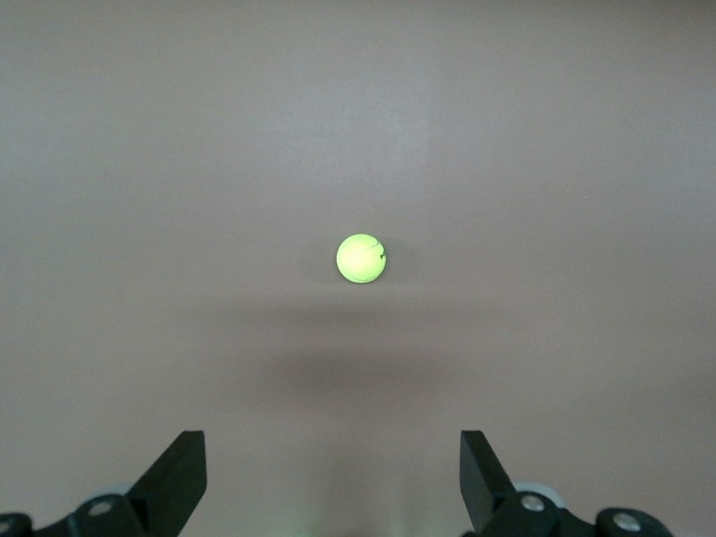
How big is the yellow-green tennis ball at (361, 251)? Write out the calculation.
Actual size ≈ 6.2 cm
Opposite edges: (361, 234), (361, 282)
Apparent size = 282 − 234 = 48 px
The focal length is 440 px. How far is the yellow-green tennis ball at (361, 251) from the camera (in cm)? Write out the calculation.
Depth = focal length × actual size / apparent size = 440 × 6.2 / 48 = 56.8 cm
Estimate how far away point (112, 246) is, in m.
0.570
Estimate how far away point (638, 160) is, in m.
0.550
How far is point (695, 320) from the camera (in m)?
0.592
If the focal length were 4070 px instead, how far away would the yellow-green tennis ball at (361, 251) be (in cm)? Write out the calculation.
Depth = focal length × actual size / apparent size = 4070 × 6.2 / 48 = 525.7 cm
